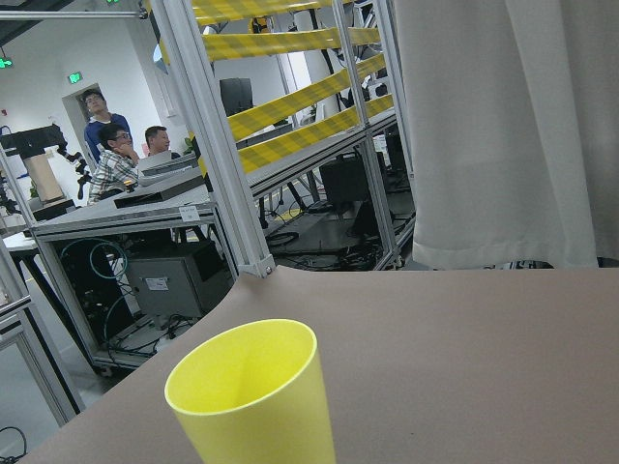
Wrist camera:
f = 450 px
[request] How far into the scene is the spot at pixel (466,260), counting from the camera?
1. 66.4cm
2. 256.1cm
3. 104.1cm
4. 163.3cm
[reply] 3
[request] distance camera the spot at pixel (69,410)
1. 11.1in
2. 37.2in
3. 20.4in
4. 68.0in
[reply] 2
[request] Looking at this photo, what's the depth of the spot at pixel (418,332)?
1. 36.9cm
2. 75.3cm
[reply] 1
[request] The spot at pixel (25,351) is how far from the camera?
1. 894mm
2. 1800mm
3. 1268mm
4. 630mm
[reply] 1
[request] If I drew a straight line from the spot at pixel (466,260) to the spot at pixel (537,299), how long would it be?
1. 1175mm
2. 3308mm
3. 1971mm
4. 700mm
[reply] 4
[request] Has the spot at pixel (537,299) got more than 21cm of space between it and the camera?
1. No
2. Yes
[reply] 2
